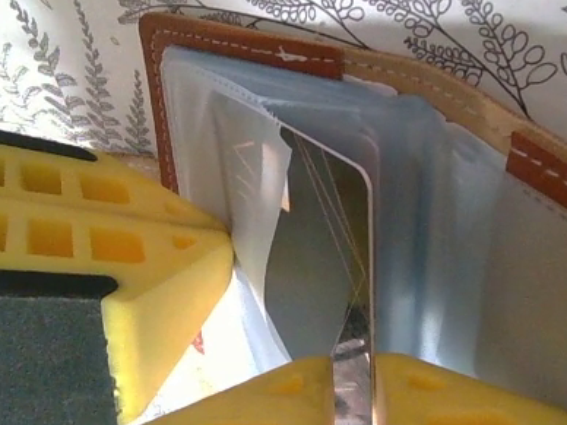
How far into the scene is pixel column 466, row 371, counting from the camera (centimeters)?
9.8 cm.
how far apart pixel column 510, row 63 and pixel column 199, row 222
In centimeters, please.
7.6 cm.
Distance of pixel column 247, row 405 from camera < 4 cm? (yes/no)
No.
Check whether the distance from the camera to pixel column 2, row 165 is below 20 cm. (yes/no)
Yes.
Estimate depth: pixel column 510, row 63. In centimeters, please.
8.3 cm.
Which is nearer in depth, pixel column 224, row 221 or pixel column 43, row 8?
Pixel column 224, row 221.
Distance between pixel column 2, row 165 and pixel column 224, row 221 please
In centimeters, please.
4.6 cm.
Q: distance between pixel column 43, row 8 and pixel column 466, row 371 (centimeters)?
15.0 cm.
